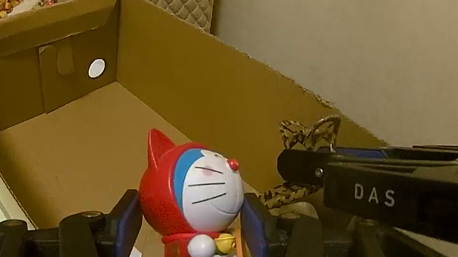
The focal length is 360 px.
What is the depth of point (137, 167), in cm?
35.8
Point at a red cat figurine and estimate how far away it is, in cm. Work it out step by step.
Position in the image: (190, 193)
Endpoints: (142, 212), (236, 214)
Size in pixels = sqrt((236 - 142)**2 + (214 - 212)**2) = 94 px
Real size ~ 3.7 cm
Depth = focal length * real size / size in pixels = 360 * 3.7 / 94 = 14.2 cm
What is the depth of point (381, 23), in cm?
63.6
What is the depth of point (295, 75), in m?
0.826
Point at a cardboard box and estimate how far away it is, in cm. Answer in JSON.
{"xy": [56, 139], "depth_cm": 36.5}
